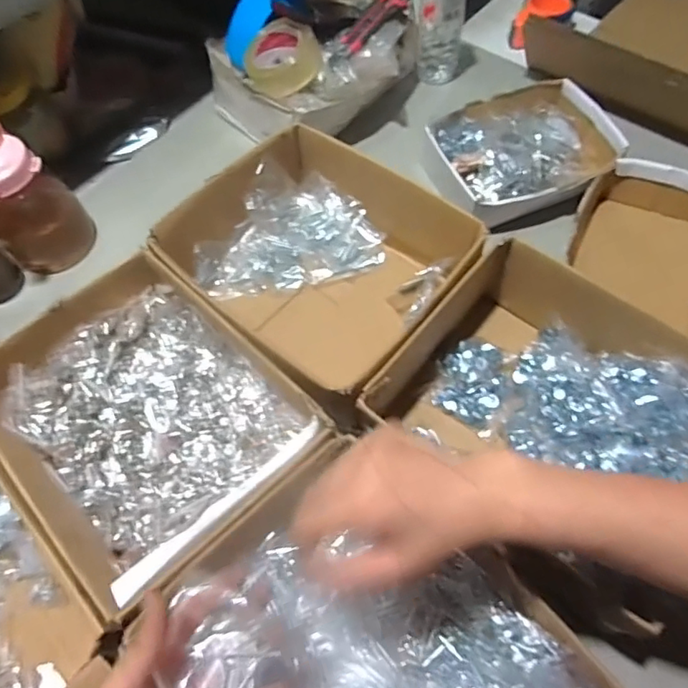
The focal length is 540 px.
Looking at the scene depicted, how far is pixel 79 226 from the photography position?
75.6 cm

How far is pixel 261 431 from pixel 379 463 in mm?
284

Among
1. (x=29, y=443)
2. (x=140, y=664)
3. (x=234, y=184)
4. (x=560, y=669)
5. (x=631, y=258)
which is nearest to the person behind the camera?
(x=140, y=664)

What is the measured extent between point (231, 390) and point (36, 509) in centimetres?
22.0

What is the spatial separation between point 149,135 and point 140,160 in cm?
4.6

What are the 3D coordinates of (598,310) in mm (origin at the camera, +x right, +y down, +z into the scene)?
(279, -36, 586)

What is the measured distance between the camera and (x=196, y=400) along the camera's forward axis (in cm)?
61.0

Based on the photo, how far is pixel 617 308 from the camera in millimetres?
571

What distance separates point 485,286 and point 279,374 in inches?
11.12

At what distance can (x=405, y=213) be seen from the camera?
67.4cm

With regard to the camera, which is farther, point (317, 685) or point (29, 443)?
point (29, 443)

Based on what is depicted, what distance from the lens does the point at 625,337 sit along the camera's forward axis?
0.577m

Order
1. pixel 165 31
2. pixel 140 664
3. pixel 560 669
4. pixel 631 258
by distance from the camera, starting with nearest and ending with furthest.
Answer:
pixel 140 664, pixel 560 669, pixel 631 258, pixel 165 31

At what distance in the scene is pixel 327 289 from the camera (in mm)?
709

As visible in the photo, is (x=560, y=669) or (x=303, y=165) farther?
(x=303, y=165)

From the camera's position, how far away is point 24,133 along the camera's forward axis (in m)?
0.786

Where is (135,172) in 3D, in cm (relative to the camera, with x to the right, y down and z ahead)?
(-33.8, -27.9, 87.0)

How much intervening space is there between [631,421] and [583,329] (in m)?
0.136

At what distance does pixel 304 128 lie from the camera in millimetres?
696

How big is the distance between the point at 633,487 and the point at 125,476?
1.636 ft

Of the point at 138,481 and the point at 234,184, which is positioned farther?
the point at 234,184

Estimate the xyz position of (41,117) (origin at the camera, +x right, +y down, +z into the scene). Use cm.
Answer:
(-45.0, -33.7, 79.8)

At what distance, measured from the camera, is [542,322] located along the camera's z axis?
2.129 ft
